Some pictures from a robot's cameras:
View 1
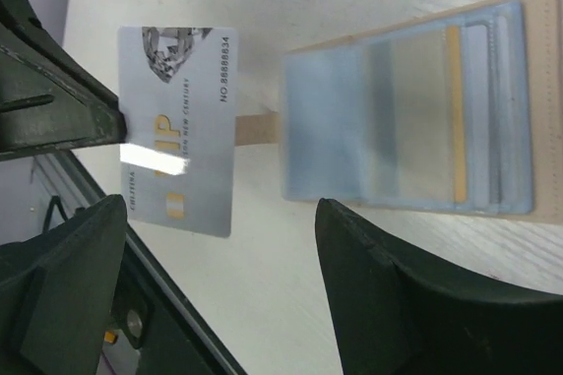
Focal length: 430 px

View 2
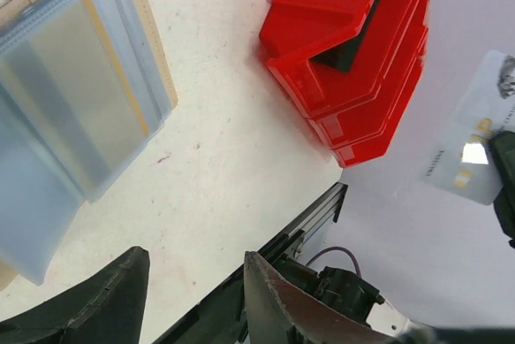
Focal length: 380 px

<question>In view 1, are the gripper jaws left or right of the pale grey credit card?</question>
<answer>right</answer>
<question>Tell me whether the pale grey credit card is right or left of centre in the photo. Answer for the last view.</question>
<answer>right</answer>
